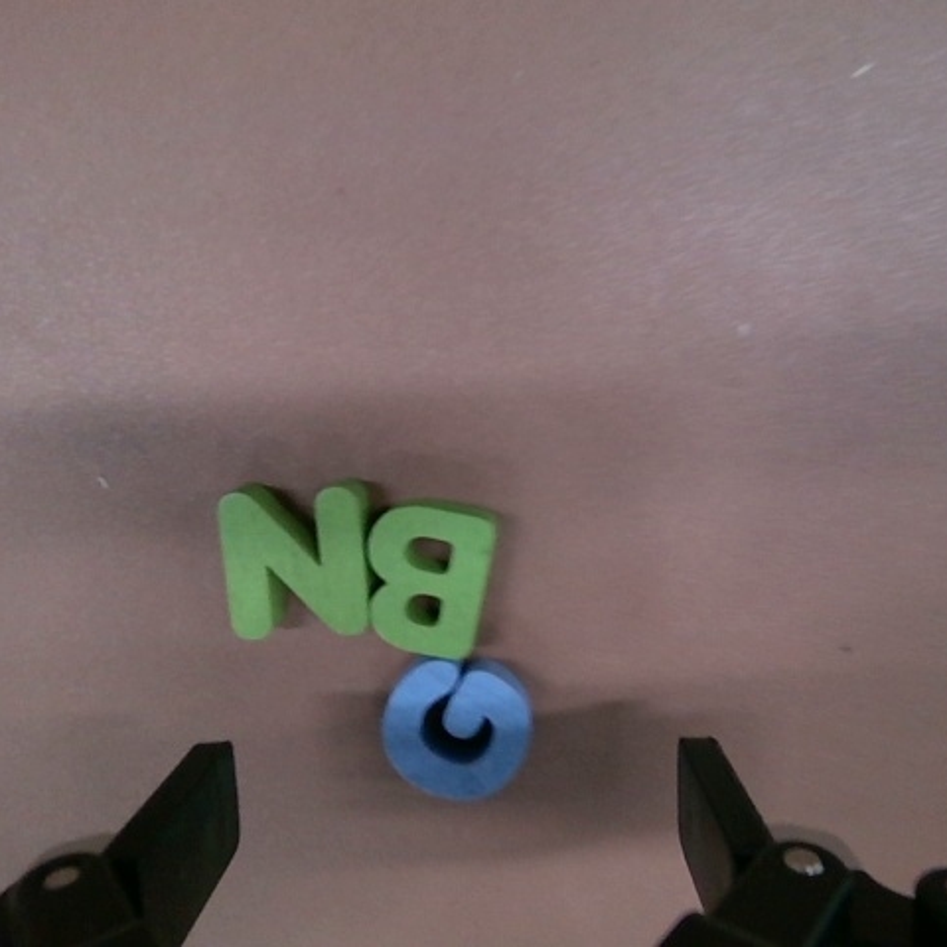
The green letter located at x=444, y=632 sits 3 cm from the gripper's fingertips.
